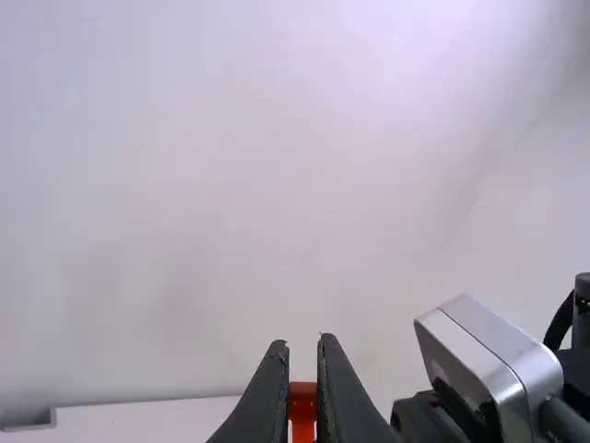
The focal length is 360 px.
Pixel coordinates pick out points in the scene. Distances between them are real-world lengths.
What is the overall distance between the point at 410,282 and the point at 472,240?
0.202 metres

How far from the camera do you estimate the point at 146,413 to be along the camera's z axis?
0.601 m

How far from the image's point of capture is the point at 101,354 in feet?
1.793

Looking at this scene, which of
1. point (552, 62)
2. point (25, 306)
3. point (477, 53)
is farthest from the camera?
point (552, 62)

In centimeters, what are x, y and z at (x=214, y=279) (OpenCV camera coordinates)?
(-15.0, 9.1, 60.8)

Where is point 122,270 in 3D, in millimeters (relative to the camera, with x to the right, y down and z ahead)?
(-254, 64, 503)

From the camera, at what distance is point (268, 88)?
1.666 ft

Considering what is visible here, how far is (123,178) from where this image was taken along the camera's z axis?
17.65 inches

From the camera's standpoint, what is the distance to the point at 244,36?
456 millimetres

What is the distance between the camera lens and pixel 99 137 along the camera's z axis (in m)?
0.411

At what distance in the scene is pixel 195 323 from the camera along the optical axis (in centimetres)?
63.0

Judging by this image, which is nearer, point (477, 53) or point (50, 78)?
point (50, 78)

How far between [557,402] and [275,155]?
510 millimetres

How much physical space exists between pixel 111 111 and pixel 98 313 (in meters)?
0.286

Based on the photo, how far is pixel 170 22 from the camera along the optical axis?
1.315 feet

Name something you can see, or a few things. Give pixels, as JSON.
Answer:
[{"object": "red strip", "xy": [301, 417]}]

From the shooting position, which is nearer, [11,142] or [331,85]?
[11,142]

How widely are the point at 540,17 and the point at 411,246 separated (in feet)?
1.932
